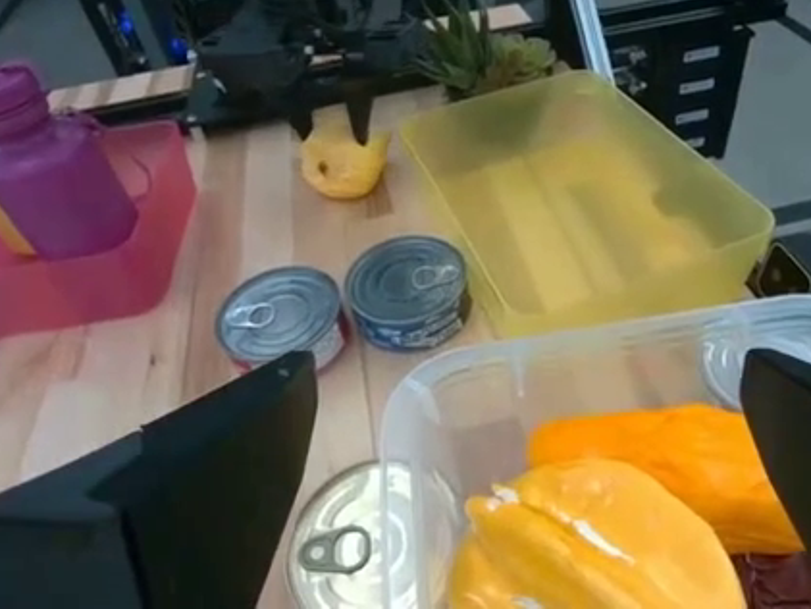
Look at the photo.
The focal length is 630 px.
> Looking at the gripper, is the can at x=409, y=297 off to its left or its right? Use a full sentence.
To reach the can at x=409, y=297, the hand has to go left.
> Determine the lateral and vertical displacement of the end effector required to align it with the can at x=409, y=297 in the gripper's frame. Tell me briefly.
Move the gripper 2 in left and 4 in down.
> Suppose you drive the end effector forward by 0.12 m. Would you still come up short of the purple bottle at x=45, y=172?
yes
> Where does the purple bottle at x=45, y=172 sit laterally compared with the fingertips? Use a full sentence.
Lining my fingers up with the purple bottle at x=45, y=172 takes a sideways move of 12 in left.
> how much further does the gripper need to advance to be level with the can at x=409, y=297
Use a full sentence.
The forward offset of the can at x=409, y=297 from the gripper's fingertips along the approach axis is 12 in.
